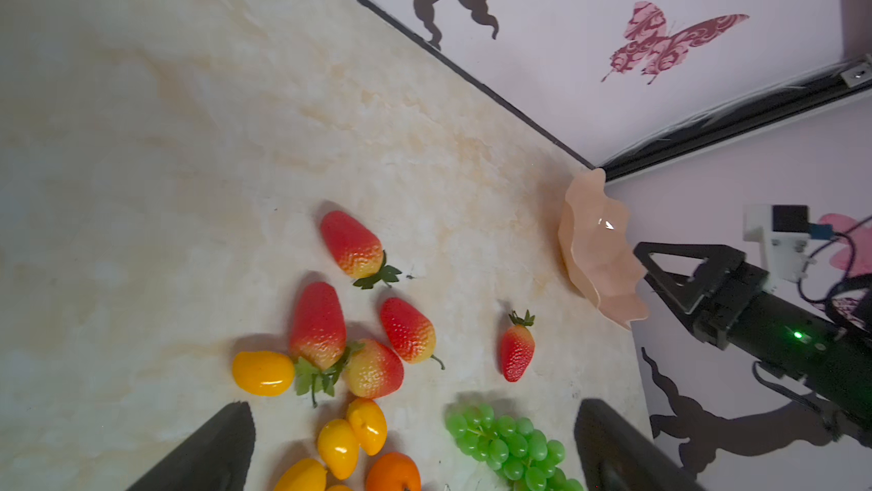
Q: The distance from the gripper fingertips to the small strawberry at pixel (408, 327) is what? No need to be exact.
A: 20 cm
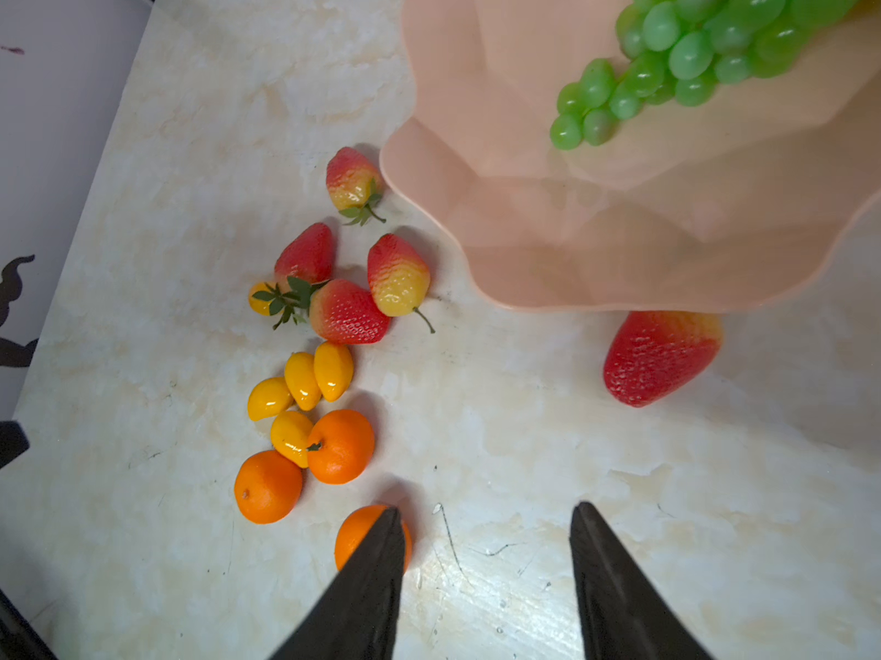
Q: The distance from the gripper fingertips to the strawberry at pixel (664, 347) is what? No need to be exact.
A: 12 cm
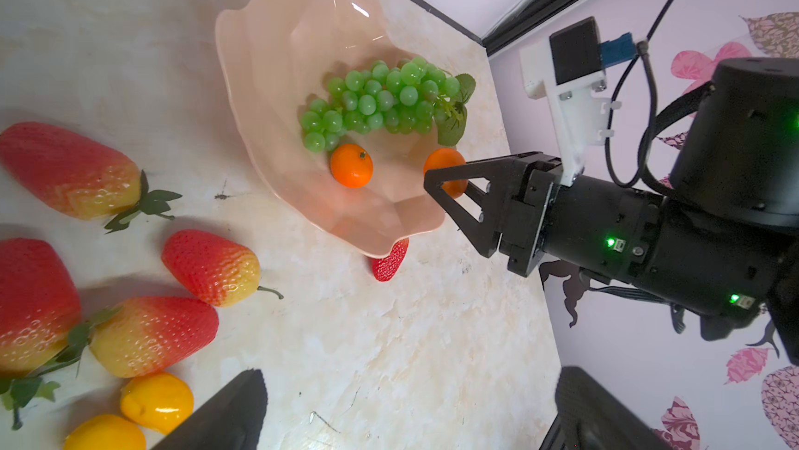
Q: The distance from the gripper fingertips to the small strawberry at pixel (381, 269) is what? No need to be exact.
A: 22 cm
